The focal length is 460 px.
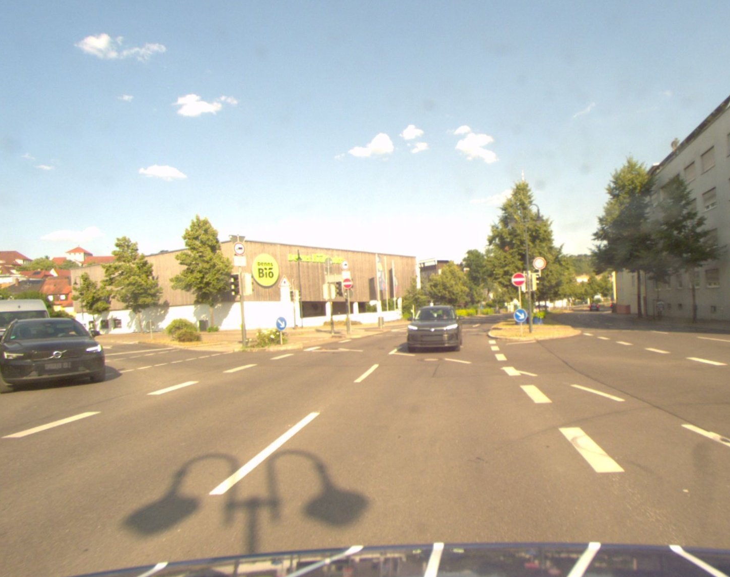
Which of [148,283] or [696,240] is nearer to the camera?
[696,240]

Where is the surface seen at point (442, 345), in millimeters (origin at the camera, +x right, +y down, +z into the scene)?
(2656, 1916, 15066)

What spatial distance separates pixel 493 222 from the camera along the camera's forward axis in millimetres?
39127

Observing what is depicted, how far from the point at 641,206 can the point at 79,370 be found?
44946 millimetres

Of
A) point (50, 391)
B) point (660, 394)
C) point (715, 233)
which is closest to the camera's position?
point (660, 394)

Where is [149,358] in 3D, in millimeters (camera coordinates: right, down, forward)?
(-8437, 2866, 20127)

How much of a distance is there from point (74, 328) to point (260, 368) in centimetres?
459

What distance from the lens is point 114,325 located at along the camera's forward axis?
2298 inches

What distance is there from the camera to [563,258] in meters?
36.4

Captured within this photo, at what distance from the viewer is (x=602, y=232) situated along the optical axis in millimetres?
40111

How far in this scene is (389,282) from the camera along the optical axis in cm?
5633

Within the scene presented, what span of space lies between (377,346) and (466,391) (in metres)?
11.6

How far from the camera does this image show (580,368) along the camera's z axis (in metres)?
10.7

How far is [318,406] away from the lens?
832 centimetres

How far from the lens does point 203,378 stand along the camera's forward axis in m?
12.6

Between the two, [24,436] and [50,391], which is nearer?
[24,436]

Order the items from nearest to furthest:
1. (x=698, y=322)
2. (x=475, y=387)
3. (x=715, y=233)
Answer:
1. (x=475, y=387)
2. (x=698, y=322)
3. (x=715, y=233)

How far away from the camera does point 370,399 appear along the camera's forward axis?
859 centimetres

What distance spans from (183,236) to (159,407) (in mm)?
34515

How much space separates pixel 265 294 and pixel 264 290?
392mm

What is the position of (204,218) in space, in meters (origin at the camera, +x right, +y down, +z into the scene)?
(-13.03, -5.81, 42.19)

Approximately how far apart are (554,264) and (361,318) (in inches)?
1015

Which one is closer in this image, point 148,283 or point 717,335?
point 717,335
